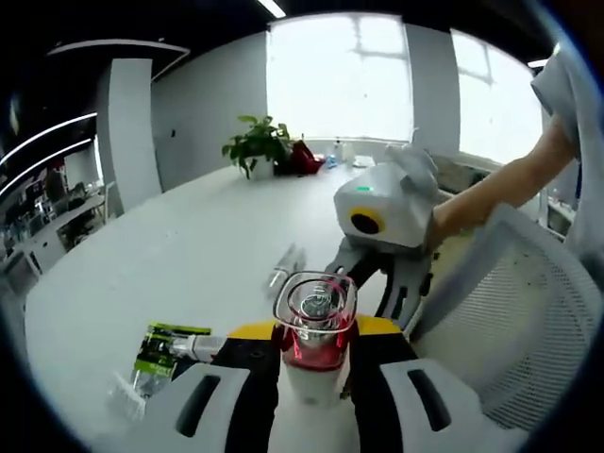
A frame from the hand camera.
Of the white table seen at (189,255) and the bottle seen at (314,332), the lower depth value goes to the bottle.
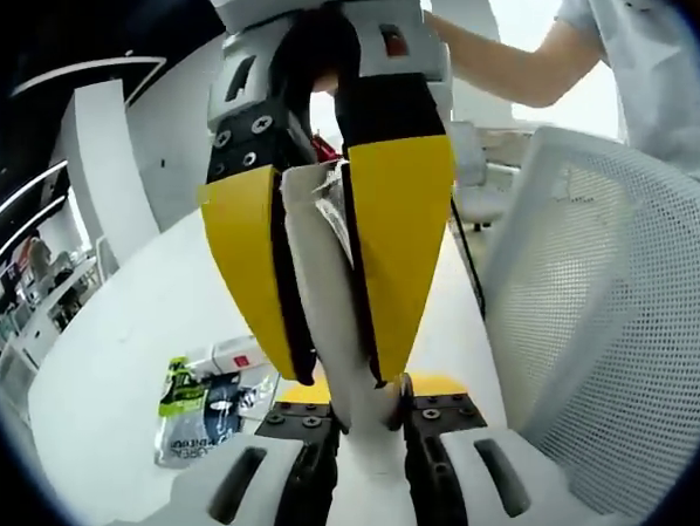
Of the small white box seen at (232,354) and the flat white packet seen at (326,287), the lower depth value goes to the flat white packet.
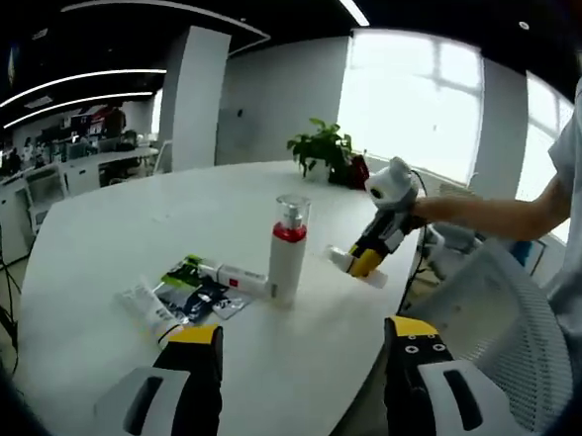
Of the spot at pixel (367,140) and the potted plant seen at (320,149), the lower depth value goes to the potted plant seen at (320,149).
